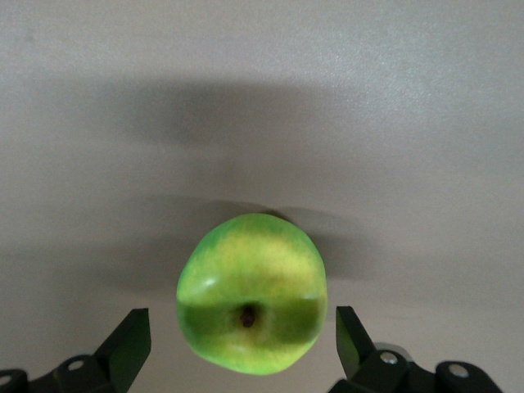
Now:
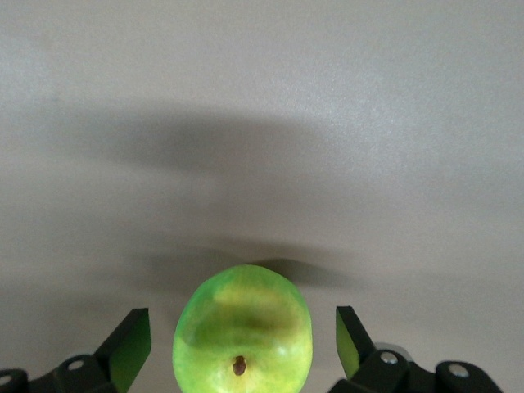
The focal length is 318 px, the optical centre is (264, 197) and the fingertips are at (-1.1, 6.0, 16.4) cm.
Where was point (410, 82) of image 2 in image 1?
out of view
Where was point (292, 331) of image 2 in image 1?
[304, 278]
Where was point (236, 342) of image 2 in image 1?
[242, 292]
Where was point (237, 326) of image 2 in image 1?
[242, 275]
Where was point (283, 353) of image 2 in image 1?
[295, 302]
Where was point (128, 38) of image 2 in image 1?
out of view
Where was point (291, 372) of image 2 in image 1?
[304, 322]
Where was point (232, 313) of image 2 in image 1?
[236, 261]
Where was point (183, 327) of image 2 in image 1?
[185, 279]
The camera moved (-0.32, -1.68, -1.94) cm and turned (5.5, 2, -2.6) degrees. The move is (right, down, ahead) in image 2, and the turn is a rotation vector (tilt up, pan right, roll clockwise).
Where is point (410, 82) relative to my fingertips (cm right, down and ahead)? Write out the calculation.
Same point in image 1: out of view, so can't triangulate
Depth by eye: about 18.5 cm
Right of the camera: about 8.6 cm
Down from the camera: about -6.8 cm
From the fingertips = (right, down, depth) - fingertips = (8.6, -6.8, 18.5) - (-1.1, 6.0, 16.4) = (9.7, -12.8, 2.1) cm
Between the fingers? no
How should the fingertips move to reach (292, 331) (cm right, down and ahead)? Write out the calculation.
Same point in image 1: (304, 278)
Lens distortion: small
With the camera's turn undone = (304, 278) rotated by (-5.5, -2, 2.6) degrees = (289, 313)
Shift in y = 313 - 331 = -18 px
Pixels from centre = 313 - 197 = 116 px
Depth = (focal length * move down - pixels from centre * move ahead) / shift = (318 * (-1.68) - 116 * (-1.94)) / (-18) = (-534.24 - (-225.04)) / (-18) = -309.2 / (-18) = 17.2 cm
Right of the camera = (x - centre x) * depth / focal length = (292 - 264) * 17.2 / 318 = 1.5 cm
Down from the camera = (y - centre y) * depth / focal length = (331 - 197) * 17.2 / 318 = 7.2 cm
From the fingertips = (right, down, depth) - fingertips = (1.5, 7.2, 17.2) - (-1.1, 6.0, 16.4) = (2.6, 1.2, 0.8) cm
Between the fingers? maybe
